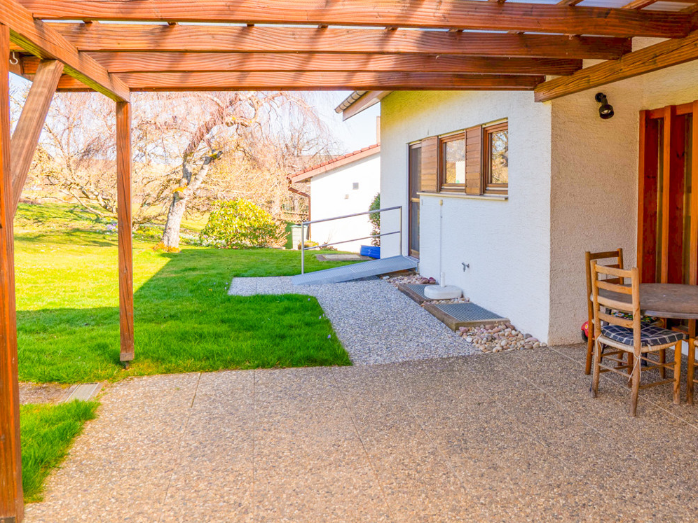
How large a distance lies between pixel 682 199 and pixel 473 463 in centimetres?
327

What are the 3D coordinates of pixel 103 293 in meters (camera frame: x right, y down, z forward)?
(-3.35, 0.40, 9.71)

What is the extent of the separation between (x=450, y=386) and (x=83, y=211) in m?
15.9

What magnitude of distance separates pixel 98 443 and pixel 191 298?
4770mm

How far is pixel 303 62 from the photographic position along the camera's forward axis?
5.11 meters

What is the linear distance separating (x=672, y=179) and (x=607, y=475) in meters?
3.05

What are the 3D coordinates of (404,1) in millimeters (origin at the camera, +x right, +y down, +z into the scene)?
(330, -1539, 3603)

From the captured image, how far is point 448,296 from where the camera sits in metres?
8.29

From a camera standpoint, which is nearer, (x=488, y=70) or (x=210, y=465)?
(x=210, y=465)

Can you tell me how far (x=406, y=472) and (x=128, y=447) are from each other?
1724mm

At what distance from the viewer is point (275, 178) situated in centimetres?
1625

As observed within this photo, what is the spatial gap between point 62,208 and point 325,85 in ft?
54.3

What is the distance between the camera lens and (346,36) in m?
4.33

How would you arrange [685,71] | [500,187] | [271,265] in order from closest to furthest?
[685,71], [500,187], [271,265]

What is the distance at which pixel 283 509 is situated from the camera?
10.7 ft

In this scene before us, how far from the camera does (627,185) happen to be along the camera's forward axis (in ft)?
19.0

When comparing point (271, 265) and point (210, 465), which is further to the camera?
point (271, 265)

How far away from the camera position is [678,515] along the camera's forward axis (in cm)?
287

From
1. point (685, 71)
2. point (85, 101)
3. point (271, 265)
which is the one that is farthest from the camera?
point (85, 101)

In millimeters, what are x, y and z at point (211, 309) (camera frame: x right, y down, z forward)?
(-1582, 539, 8135)

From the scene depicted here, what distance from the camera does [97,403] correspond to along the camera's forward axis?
194 inches

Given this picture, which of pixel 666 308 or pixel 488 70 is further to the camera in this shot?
pixel 488 70

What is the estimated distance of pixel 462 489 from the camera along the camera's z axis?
10.8 feet
